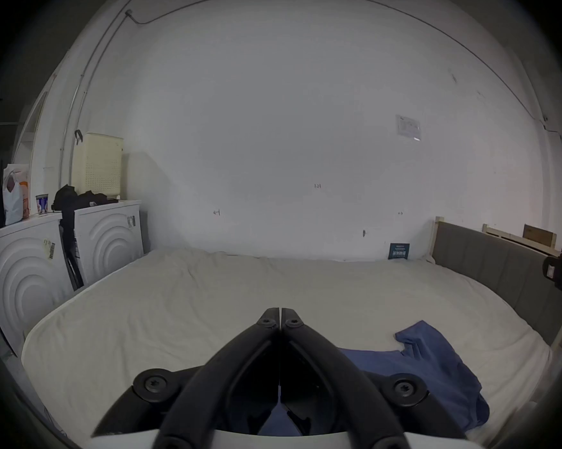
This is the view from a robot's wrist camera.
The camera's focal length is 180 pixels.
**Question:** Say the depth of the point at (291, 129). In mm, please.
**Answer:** 1049 millimeters.

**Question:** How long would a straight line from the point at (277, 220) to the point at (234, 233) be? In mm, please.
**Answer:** 295 millimeters.

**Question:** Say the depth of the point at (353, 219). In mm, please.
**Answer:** 1125 millimeters.

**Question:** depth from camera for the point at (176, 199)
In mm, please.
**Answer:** 1163 millimeters.

